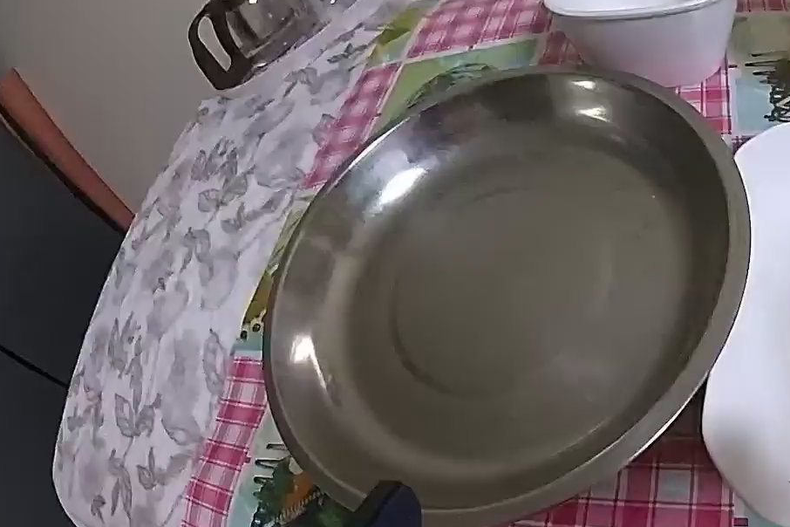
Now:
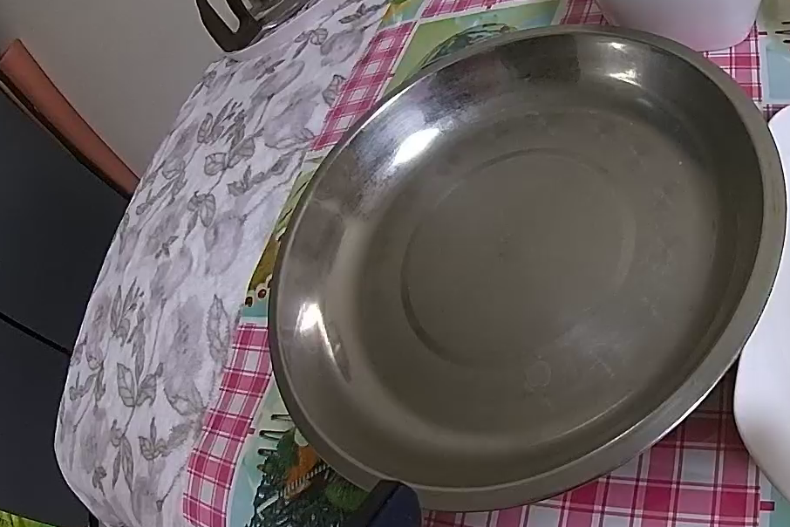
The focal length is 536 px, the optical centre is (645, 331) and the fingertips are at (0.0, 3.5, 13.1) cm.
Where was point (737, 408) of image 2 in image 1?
[706, 429]
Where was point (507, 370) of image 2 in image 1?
[492, 398]
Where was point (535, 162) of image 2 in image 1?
[516, 199]
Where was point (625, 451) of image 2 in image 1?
[602, 470]
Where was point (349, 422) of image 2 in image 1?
[341, 448]
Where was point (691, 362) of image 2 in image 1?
[663, 386]
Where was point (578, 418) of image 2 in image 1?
[559, 442]
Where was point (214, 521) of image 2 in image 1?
out of view
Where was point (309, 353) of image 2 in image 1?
[302, 384]
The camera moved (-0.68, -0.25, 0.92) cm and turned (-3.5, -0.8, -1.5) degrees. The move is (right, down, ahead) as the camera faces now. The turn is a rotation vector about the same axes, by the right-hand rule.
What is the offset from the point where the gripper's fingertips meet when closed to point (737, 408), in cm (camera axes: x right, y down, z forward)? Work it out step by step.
In image 1: (706, 429)
Lens distortion: small
With the camera's turn undone = (706, 429) rotated by (3.5, 0.8, 1.5) degrees = (711, 397)
Parallax in x = 711 - 737 = -26 px
Pixels from centre = 711 - 645 = 66 px
Depth = (focal length * move right - pixels from centre * move ahead) / parallax = (536 * (-0.68) - 66 * 0.92) / (-26) = (-364.48 - 60.72) / (-26) = -425.2 / (-26) = 16.4 cm
Right of the camera = (x - centre x) * depth / focal length = (737 - 645) * 16.4 / 536 = 2.8 cm
Down from the camera = (y - centre y) * depth / focal length = (408 - 331) * 16.4 / 536 = 2.4 cm
Offset = (right, down, depth) - fingertips = (2.8, 2.4, 16.4) - (0.0, 3.5, 13.1) = (2.8, -1.1, 3.3) cm
Would closing now pinch that exact spot? no
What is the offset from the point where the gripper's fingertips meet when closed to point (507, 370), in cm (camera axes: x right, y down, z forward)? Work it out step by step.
In image 1: (492, 398)
Lens distortion: small
With the camera's turn undone = (492, 398) rotated by (3.5, 0.8, 1.5) degrees = (500, 361)
Parallax in y = 361 - 370 = -9 px, too small to triangulate
Depth by eye ≈ 20.8 cm
Right of the camera ≈ -5.5 cm
Down from the camera ≈ 1.6 cm
Offset = (right, down, depth) - fingertips = (-5.5, 1.6, 20.8) - (0.0, 3.5, 13.1) = (-5.5, -1.9, 7.7) cm
Would closing now pinch that exact spot? no
